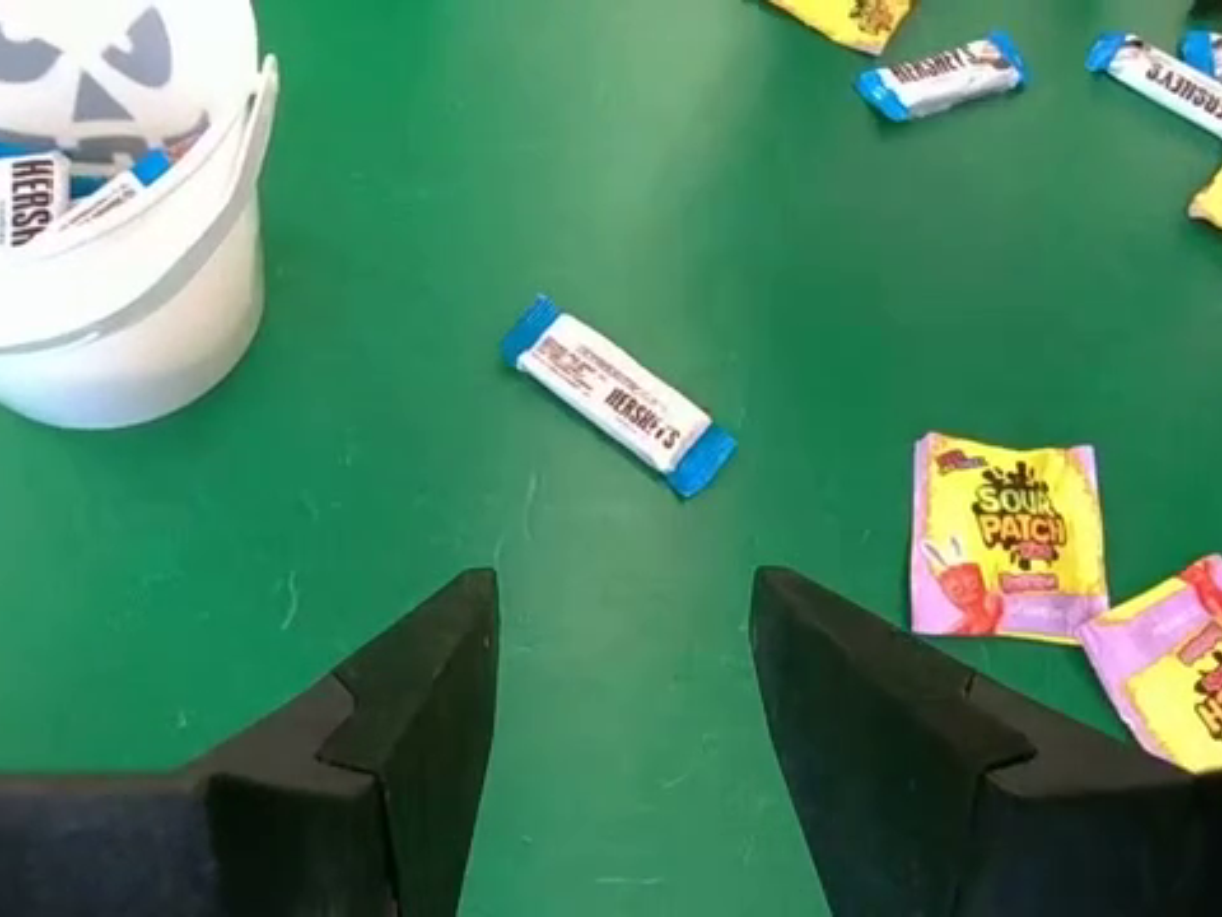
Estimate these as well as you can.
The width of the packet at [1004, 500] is 7.4cm.
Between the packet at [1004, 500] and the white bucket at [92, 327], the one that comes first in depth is the white bucket.
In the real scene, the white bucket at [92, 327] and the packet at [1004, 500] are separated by 31.1cm, point to point.
